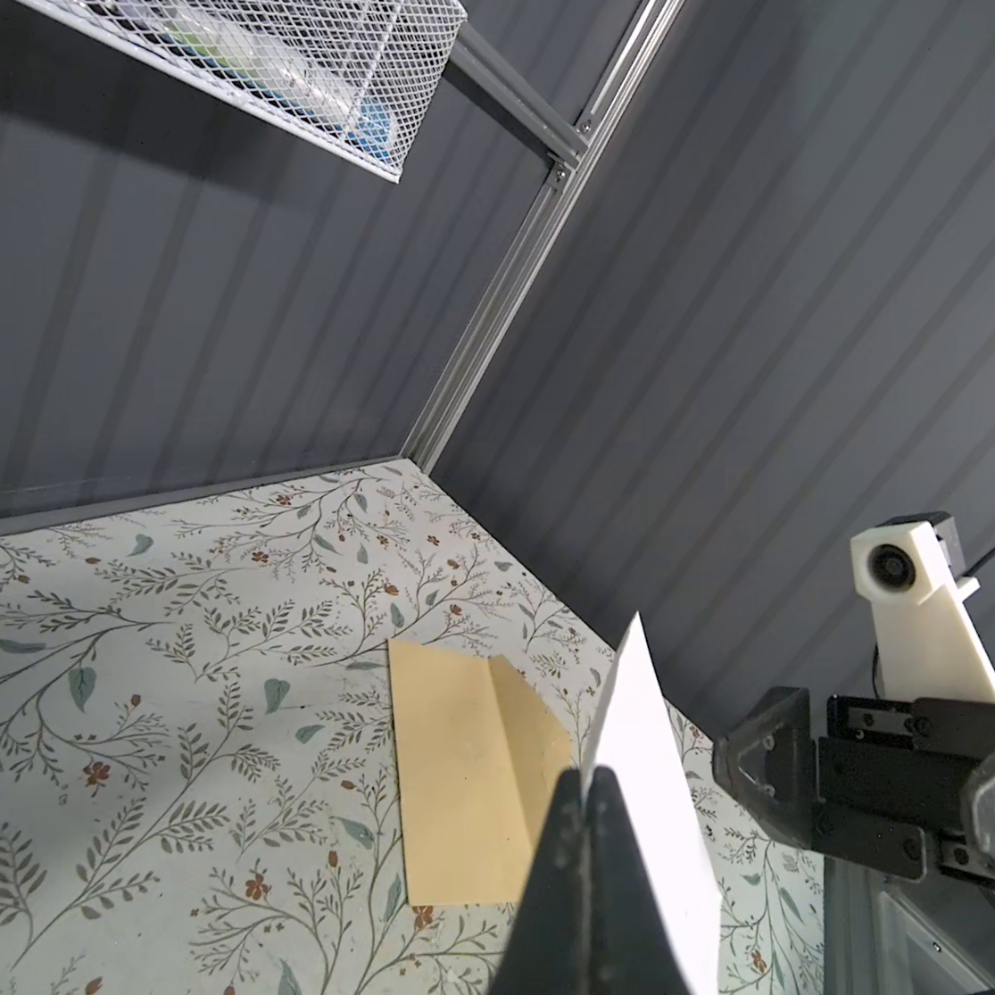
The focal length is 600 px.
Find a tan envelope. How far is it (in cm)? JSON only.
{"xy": [468, 786], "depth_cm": 49.4}
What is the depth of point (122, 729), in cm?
38.2
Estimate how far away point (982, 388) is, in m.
0.628
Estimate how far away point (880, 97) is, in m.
0.639
